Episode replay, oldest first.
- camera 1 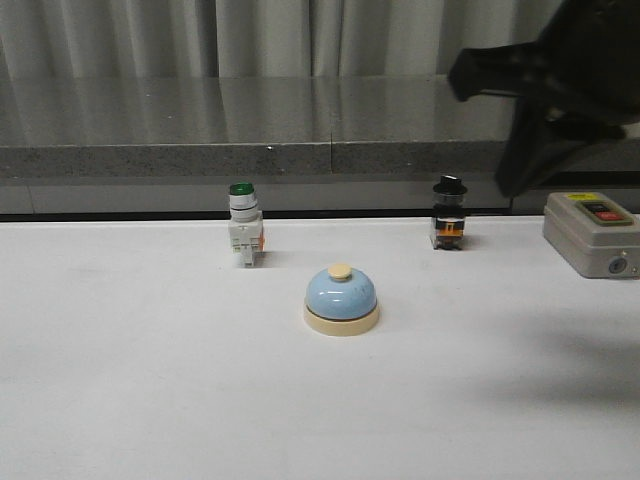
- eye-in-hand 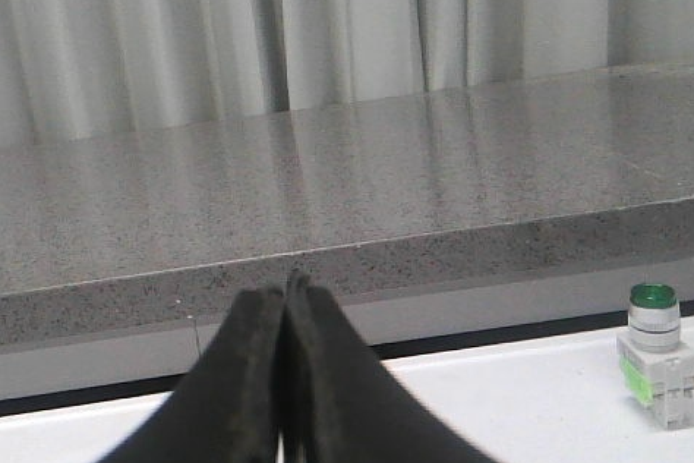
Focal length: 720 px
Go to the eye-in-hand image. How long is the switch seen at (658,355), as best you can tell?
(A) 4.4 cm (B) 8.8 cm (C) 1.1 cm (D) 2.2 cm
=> B
